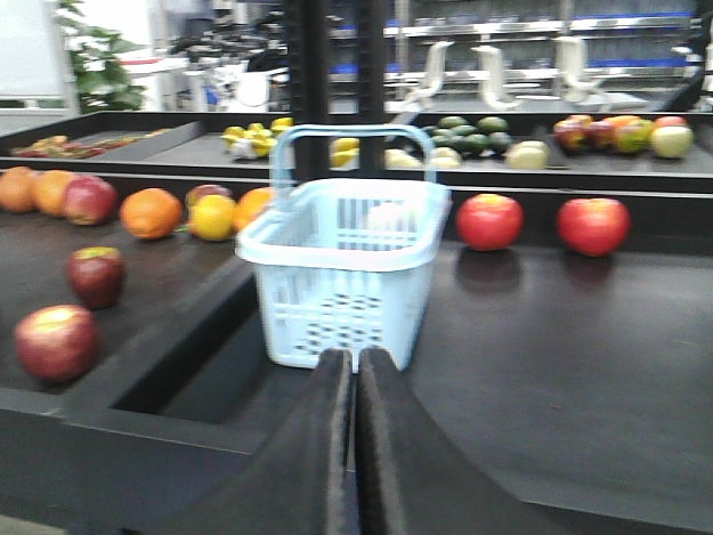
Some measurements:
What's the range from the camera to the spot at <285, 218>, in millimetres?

682 mm

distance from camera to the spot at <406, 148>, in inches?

62.3 in

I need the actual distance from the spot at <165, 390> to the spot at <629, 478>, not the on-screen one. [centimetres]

41.0 cm

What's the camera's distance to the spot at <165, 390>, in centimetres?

53.9 cm

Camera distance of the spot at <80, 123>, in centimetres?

201.5 cm

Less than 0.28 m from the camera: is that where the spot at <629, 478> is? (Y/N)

N

